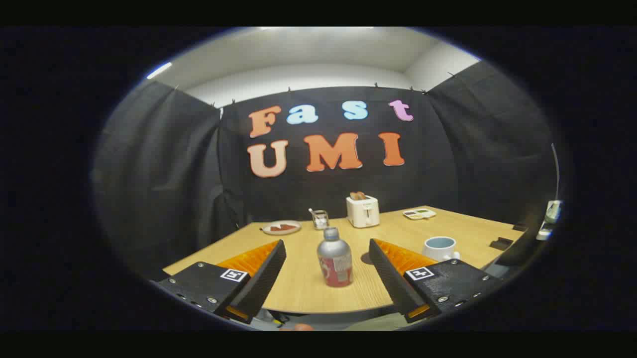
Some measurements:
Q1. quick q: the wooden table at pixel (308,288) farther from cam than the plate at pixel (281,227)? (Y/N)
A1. N.

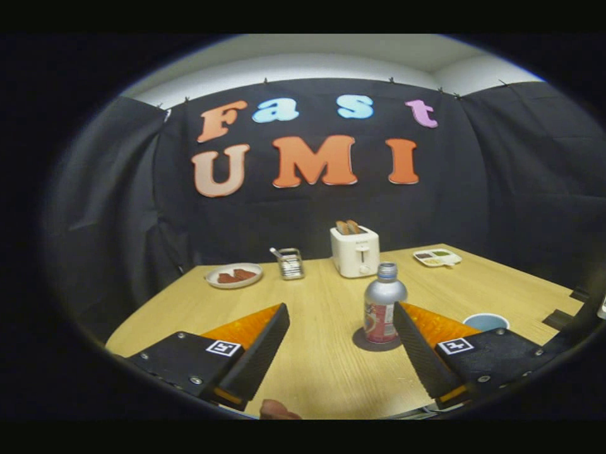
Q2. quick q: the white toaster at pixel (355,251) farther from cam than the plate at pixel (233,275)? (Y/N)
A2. N.

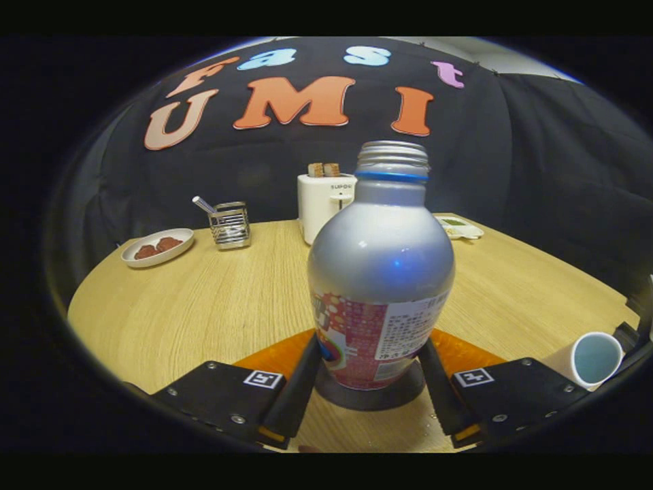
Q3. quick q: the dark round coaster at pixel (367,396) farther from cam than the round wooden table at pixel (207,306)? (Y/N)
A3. N.

